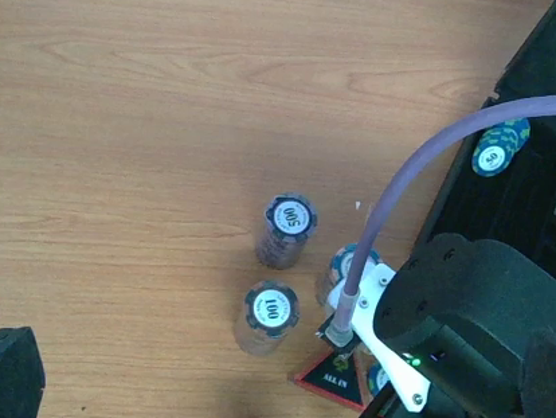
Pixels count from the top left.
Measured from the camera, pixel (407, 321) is 21.5 cm away.
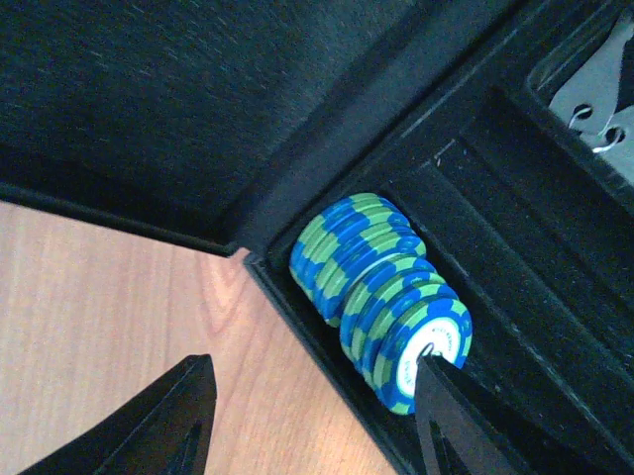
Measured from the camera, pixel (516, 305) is 12.3 cm away.
